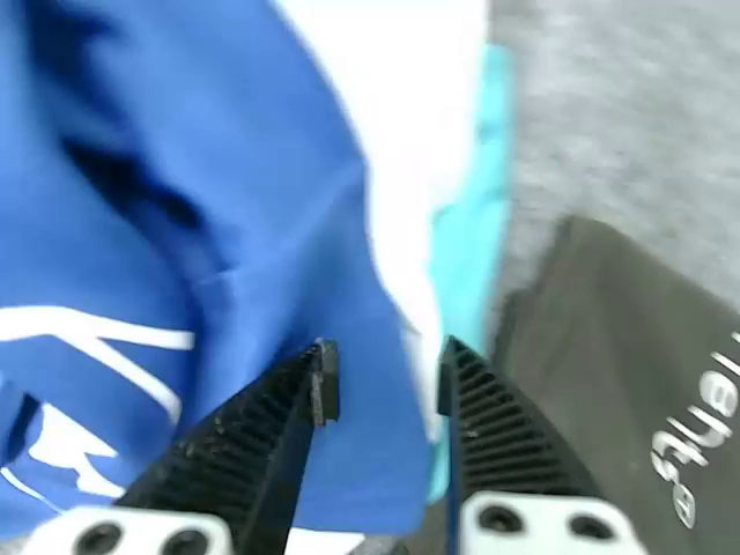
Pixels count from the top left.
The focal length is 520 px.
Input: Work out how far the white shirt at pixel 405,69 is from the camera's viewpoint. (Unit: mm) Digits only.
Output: 136
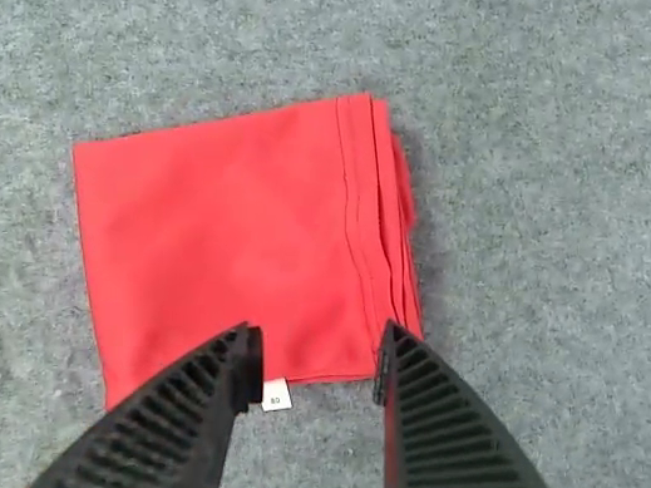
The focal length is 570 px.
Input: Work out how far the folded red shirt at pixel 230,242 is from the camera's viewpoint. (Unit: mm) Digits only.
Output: 286
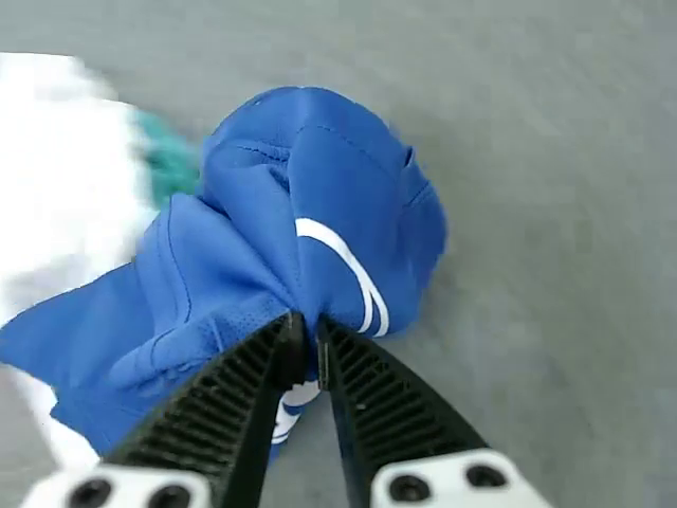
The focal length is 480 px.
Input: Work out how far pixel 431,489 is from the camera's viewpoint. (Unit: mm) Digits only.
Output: 72
